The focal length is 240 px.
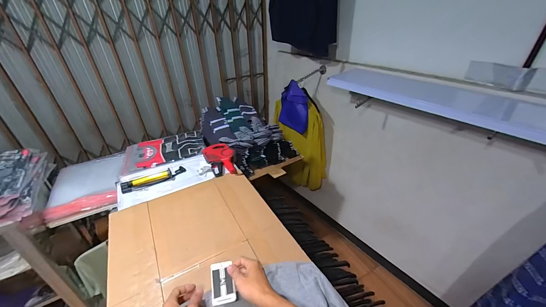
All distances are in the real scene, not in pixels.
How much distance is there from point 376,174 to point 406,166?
211mm

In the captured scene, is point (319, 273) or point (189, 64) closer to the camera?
point (319, 273)

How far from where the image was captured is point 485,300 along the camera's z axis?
1.022 meters

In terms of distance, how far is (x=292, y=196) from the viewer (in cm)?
200.6

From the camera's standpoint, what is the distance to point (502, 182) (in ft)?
3.589

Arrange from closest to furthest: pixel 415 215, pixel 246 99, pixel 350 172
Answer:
1. pixel 415 215
2. pixel 350 172
3. pixel 246 99

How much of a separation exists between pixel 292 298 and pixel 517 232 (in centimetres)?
117.7

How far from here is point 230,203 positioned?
865 millimetres

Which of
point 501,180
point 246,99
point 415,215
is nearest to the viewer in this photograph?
point 501,180

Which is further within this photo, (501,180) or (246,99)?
(246,99)

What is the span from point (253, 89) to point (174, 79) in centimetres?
72.2

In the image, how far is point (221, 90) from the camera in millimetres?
2181

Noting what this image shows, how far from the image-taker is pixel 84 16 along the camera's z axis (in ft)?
5.052

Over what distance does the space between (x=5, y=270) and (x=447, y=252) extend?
198.9 centimetres

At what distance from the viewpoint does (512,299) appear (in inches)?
35.80

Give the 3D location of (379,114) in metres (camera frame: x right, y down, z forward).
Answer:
(0.656, -0.239, 1.457)

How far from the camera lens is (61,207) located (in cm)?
93.8

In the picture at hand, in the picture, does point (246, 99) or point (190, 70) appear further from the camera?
point (246, 99)

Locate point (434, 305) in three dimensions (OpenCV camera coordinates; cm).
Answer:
(97.4, 91.7, 142.5)

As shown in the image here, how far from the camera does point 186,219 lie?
82.1cm

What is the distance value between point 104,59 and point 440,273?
2.599 m

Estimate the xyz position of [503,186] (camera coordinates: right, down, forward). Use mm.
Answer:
(1070, 151, 1097)

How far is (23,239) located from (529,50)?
1.967 meters
